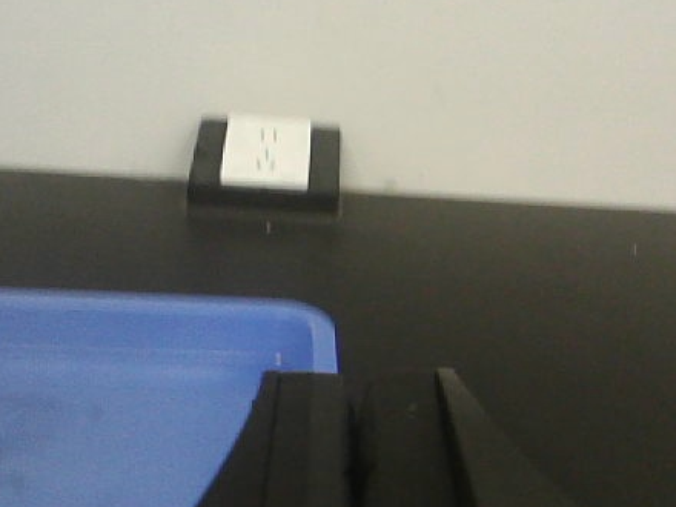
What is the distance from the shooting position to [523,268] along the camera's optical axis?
2.137 feet

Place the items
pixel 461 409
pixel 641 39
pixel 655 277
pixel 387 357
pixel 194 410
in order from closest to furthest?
pixel 461 409, pixel 194 410, pixel 387 357, pixel 655 277, pixel 641 39

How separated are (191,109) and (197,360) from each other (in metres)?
0.384

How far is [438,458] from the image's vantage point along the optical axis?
0.095 m

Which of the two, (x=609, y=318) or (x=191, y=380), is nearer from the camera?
(x=191, y=380)

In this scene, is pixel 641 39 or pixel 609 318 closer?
pixel 609 318

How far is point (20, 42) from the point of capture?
0.773 meters

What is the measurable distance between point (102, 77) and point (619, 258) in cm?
53.8

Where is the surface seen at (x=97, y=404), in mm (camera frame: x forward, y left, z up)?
(441, 136, -86)

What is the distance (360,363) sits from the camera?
497 millimetres

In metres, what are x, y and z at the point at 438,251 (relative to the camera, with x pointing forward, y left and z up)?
(0.673, -0.089, 0.002)

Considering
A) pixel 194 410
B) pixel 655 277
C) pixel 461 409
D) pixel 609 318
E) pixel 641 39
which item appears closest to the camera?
pixel 461 409

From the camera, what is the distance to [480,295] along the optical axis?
23.54 inches

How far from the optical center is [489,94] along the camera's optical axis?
78.8 centimetres

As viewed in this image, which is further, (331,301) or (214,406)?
(331,301)

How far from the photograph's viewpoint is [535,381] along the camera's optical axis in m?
0.489

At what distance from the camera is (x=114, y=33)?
76.8 centimetres

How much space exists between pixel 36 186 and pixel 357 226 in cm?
32.5

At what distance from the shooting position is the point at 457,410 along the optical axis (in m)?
0.102

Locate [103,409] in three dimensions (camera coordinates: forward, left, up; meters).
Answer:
(0.437, 0.131, -0.087)

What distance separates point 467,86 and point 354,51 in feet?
0.406

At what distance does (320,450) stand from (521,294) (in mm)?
532

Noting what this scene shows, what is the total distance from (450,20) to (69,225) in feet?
1.363
